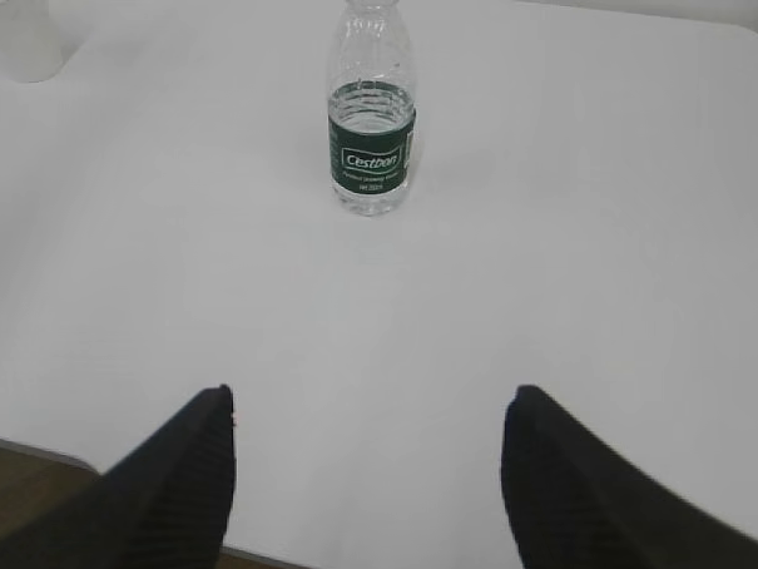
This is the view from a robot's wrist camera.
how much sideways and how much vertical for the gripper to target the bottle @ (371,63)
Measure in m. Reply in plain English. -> Roughly 0.009 m right and 0.037 m up.
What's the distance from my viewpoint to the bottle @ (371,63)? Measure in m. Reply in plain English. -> Close to 0.382 m.
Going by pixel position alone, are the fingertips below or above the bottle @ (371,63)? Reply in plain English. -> The fingertips appear below the bottle @ (371,63) in the picture.
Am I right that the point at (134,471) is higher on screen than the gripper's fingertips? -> No.
